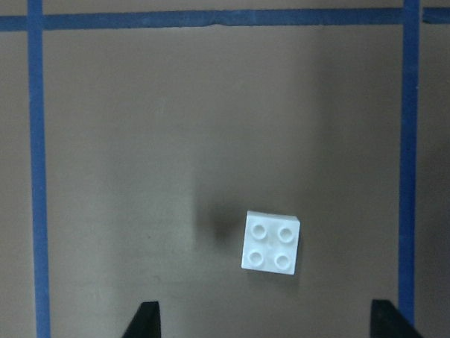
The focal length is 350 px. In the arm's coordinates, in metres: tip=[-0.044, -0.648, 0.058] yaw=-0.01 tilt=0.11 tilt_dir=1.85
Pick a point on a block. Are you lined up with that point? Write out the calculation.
Block: pixel (270, 242)
Where the gripper would land: (263, 269)
Error right in the picture ≈ 0.004 m
Error up in the picture ≈ 0.021 m
Picture right, in the arm's axes = (cos(yaw), sin(yaw)) = (cos(-0.01), sin(-0.01)) = (1.000, -0.010)
Picture up, in the arm's axes = (-sin(yaw), cos(yaw)) = (0.010, 1.000)
Move = error right × picture right + error up × picture up = 0.004 × (1.000, -0.010) + 0.021 × (0.010, 1.000) = (0.004, 0.021) m
New position = tip + move = (-0.044, -0.648) + (0.004, 0.021) = (-0.040, -0.627) m
Distance to move = √(0.004² + 0.021²) = 0.021 m
Lined up (within 0.02 m)? 0.021 ≥ 0.02, so no
